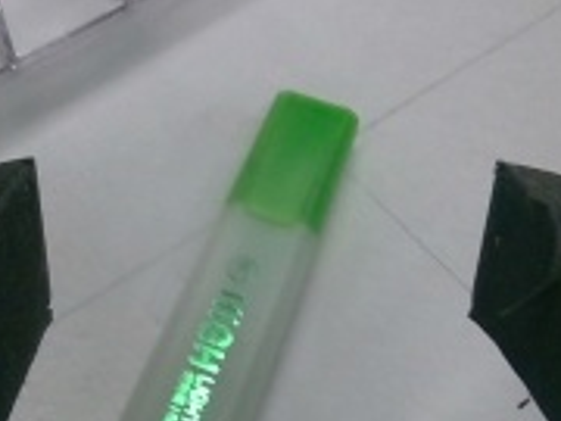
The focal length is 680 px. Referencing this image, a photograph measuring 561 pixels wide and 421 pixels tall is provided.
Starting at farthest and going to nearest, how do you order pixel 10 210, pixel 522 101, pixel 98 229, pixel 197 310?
pixel 522 101, pixel 98 229, pixel 197 310, pixel 10 210

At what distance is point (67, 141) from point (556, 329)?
0.135 m

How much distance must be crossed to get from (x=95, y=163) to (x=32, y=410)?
0.068m

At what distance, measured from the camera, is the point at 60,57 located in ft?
0.652

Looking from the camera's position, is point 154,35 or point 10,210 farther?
point 154,35

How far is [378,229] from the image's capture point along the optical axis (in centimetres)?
17.7

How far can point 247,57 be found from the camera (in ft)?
0.677

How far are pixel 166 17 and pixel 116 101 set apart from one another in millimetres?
37

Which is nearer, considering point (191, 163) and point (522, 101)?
point (191, 163)

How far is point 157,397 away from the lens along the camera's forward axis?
0.133 meters

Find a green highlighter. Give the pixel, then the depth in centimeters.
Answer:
[229,344], 14.1 centimeters

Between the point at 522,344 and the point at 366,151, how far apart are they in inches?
3.86

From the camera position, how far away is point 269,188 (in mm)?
165

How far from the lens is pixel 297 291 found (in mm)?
162

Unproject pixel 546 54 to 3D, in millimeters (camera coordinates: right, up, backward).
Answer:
(81, 47, -220)

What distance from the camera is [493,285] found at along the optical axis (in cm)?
10.7

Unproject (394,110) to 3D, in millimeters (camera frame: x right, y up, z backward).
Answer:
(32, 28, -201)

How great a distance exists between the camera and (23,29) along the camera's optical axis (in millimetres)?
204
